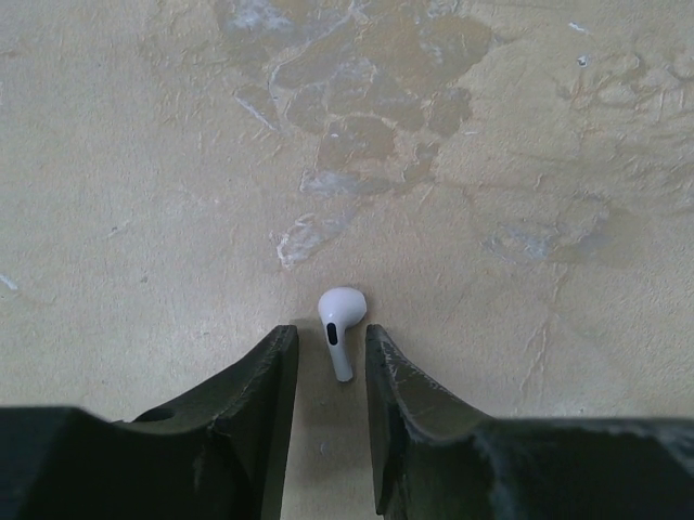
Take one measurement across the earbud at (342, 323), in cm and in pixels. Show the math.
Real span ~ 3.3 cm
Edge pixels: (342, 287), (342, 381)
Apparent span = 381 - 287 = 94 px
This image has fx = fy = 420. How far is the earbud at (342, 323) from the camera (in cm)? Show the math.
Distance = focal length * real span / apparent span = 420 * 3.3 / 94 = 14.7 cm
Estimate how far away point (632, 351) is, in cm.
14.9
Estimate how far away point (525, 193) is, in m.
0.153
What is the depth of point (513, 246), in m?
0.152
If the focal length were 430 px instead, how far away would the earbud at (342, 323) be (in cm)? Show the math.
Distance = focal length * real span / apparent span = 430 * 3.3 / 94 = 15.1 cm
